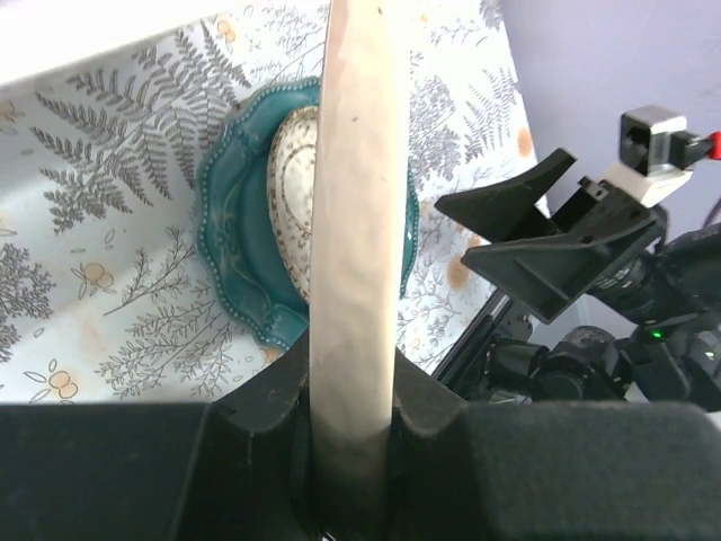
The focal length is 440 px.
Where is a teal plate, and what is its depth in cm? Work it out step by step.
Position in the image: (239, 253)
Opposite edges: (248, 327), (260, 90)
Size in pixels = sqrt((260 - 248)^2 + (327 - 90)^2) = 237 px
Physical size: about 15.3 cm
Distance from the camera = focal length * physical size / size in pixels = 440 * 15.3 / 237 = 28.4 cm
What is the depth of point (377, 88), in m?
0.067
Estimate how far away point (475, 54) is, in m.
0.484
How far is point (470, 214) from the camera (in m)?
0.387
